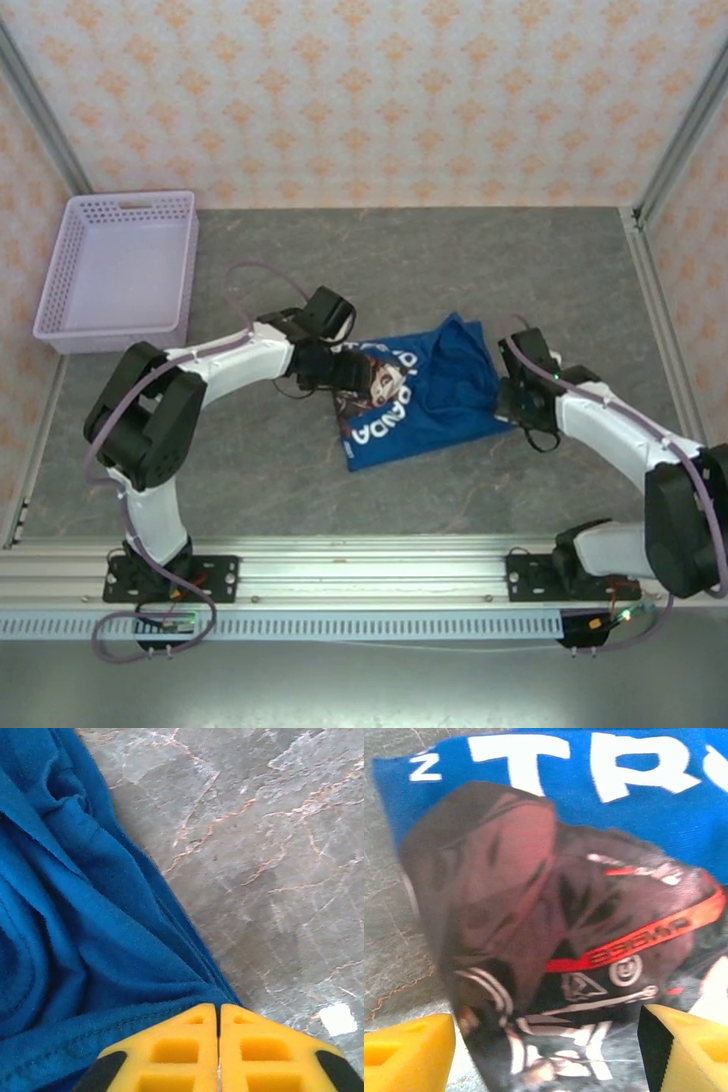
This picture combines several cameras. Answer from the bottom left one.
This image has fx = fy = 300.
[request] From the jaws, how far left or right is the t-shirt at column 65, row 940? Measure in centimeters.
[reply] left: 6.3
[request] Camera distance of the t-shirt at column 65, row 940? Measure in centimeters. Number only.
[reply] 11.9
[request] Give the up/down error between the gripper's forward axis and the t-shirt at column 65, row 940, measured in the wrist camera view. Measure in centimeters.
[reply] up: 0.8
